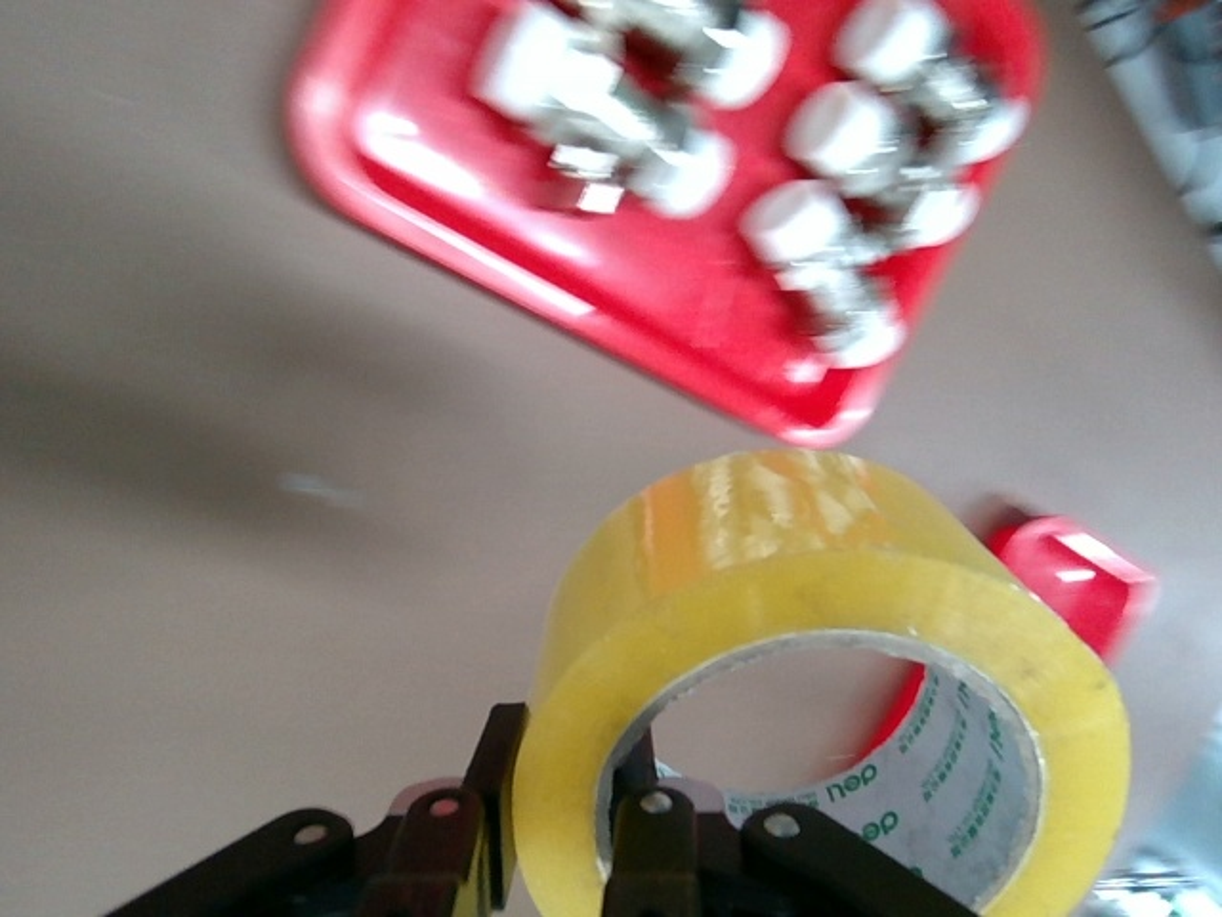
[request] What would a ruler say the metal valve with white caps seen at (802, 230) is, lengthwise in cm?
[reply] 11.2 cm
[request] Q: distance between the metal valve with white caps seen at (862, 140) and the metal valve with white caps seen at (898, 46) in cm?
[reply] 4.3 cm
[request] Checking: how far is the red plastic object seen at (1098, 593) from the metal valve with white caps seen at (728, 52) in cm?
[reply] 62.5 cm
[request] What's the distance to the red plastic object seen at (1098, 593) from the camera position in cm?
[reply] 68.7 cm
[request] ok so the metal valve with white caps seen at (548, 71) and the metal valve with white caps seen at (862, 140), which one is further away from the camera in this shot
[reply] the metal valve with white caps seen at (862, 140)
